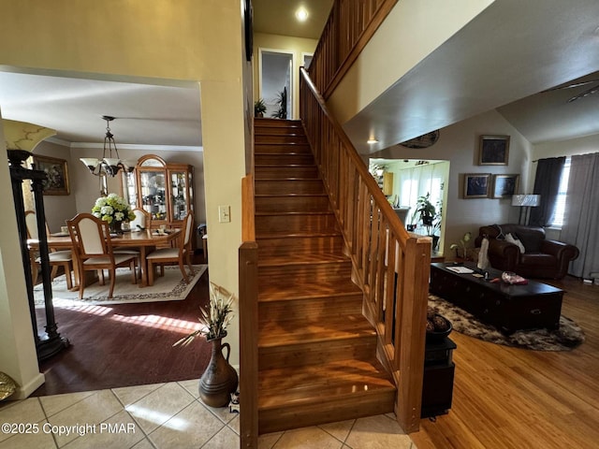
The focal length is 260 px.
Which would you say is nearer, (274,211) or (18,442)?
(18,442)

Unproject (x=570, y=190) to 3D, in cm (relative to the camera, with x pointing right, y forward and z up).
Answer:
(473, 462, 60)

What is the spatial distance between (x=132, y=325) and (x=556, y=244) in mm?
6127

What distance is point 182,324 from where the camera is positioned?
2703mm

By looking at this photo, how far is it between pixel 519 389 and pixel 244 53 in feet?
10.9

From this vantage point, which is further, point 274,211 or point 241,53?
point 274,211

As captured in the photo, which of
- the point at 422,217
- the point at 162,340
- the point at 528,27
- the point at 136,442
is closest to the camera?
the point at 528,27

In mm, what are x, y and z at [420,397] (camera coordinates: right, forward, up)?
(685, 1494, -976)

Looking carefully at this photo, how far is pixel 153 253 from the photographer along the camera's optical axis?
3.81 meters

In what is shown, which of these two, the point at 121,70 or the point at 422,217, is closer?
the point at 121,70

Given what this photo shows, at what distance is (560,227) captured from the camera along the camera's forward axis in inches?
191

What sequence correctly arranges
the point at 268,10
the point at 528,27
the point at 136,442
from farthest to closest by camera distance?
the point at 268,10, the point at 136,442, the point at 528,27

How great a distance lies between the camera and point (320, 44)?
3766mm

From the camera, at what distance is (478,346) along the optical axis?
2.38 meters

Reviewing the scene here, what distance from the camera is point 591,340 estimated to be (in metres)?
2.50

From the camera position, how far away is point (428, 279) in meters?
1.44

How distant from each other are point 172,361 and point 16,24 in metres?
2.45

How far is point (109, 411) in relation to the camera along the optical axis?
1.61 m

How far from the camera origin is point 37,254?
4.37m

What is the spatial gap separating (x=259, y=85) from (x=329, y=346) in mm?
5176

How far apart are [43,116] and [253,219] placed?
398 cm

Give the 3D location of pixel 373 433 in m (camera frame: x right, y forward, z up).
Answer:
(0.41, 1.47, -1.16)

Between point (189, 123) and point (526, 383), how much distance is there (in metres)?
4.63
